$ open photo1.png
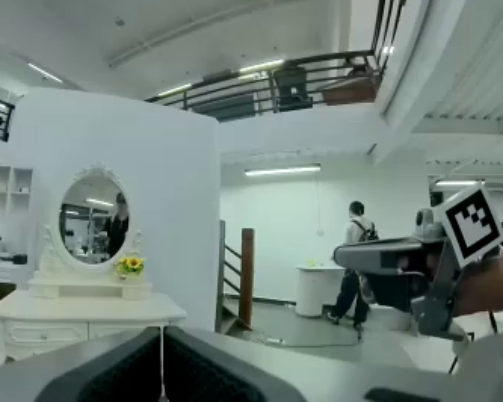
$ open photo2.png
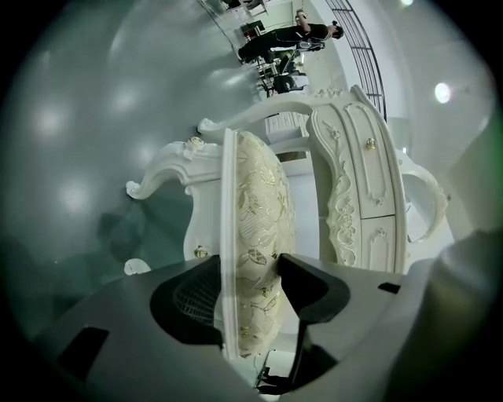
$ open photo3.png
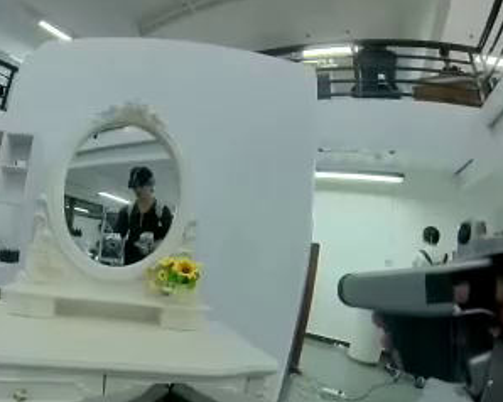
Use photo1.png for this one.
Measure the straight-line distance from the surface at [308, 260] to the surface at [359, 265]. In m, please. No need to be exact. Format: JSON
{"answer_m": 4.0}
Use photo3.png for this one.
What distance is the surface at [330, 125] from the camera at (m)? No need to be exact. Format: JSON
{"answer_m": 3.1}
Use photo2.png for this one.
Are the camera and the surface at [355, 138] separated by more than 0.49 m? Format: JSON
{"answer": false}
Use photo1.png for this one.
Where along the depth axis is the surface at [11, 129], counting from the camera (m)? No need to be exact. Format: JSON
{"answer_m": 2.4}
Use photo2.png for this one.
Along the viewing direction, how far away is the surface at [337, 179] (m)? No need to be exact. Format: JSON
{"answer_m": 0.3}
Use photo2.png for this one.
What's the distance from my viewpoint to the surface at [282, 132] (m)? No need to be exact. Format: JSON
{"answer_m": 1.8}
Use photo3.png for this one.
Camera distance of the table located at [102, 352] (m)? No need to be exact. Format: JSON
{"answer_m": 0.5}
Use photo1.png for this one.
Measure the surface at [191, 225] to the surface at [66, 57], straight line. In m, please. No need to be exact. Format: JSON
{"answer_m": 5.9}
